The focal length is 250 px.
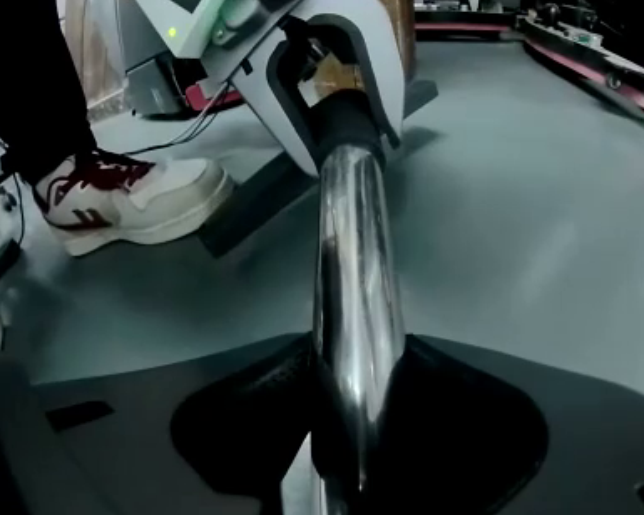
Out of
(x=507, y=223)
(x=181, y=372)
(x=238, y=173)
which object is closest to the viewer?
(x=181, y=372)

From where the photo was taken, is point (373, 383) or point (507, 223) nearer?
point (373, 383)

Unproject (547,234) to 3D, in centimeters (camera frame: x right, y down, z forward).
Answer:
(18.4, -1.1, 15.8)

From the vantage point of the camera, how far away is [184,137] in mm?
438

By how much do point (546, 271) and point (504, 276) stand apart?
3.5 centimetres

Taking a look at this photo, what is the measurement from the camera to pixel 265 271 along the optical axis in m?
0.21

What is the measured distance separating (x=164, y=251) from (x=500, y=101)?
50.9 centimetres

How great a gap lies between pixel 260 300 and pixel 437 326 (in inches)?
5.00

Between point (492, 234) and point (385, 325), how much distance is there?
148 millimetres

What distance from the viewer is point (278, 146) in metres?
0.33

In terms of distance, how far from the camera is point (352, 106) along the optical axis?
0.438 feet

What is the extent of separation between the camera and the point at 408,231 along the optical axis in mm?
197

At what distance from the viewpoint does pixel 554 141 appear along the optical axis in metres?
0.21

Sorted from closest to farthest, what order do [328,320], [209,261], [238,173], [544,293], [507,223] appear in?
1. [328,320]
2. [544,293]
3. [507,223]
4. [209,261]
5. [238,173]

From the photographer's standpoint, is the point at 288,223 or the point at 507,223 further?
the point at 288,223

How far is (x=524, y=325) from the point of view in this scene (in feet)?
0.43

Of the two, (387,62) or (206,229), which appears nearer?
(387,62)

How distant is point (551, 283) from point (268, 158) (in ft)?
1.07

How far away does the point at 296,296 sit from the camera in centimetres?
18.9

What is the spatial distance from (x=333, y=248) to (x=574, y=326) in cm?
16.8

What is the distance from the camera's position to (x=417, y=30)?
544mm

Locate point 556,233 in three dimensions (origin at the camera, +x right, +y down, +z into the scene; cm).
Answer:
(19.3, -1.2, 15.6)

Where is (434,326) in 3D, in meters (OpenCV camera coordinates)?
(0.069, 0.046, 0.150)
